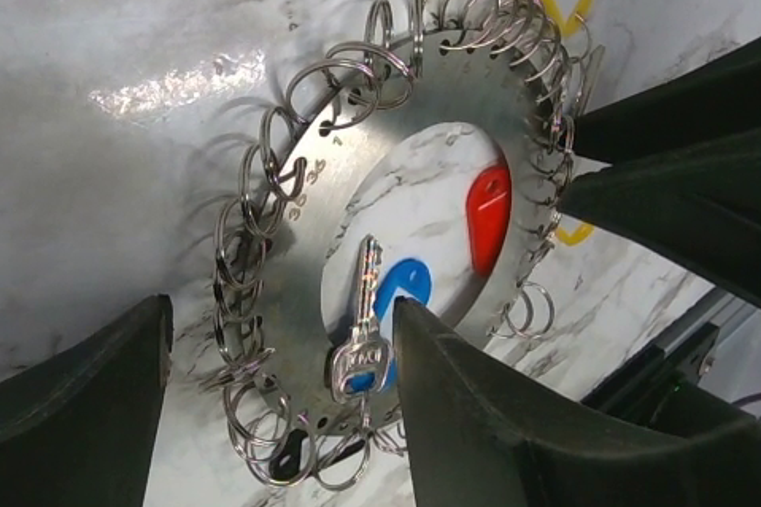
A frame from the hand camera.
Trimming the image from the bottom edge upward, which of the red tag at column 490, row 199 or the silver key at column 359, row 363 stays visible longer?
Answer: The red tag.
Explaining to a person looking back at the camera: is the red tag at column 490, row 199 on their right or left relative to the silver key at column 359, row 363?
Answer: Left.
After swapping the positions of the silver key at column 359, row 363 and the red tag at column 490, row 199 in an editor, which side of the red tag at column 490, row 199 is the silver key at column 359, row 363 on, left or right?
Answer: Right.
